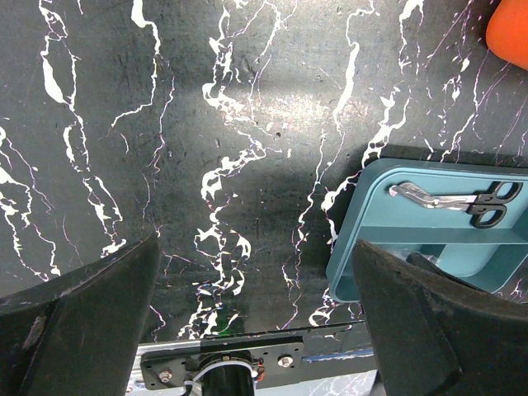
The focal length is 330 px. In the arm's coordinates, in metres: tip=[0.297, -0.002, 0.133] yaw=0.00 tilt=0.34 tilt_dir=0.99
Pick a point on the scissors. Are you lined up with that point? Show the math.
Scissors: at (484, 202)
Spot straight below the gripper: (227, 141)
Offset right in the image ≈ 0.249 m
Offset up in the image ≈ -0.079 m
Image right, in the arm's axes = (cos(yaw), sin(yaw)) = (cos(0.00), sin(0.00)) = (1.000, 0.000)
Image up, in the arm's axes = (-sin(yaw), cos(yaw)) = (0.000, 1.000)
Move = offset right · image right + offset up · image up = 0.249 · (1.000, 0.000) + (-0.079) · (0.000, 1.000) = (0.249, -0.079) m
New position = tip + move = (0.297, -0.002) + (0.249, -0.079) = (0.546, -0.081) m
Distance to move = √(0.249² + (-0.079)²) = 0.261 m
Lined up (within 0.02 m)? 0.261 ≥ 0.02, so no
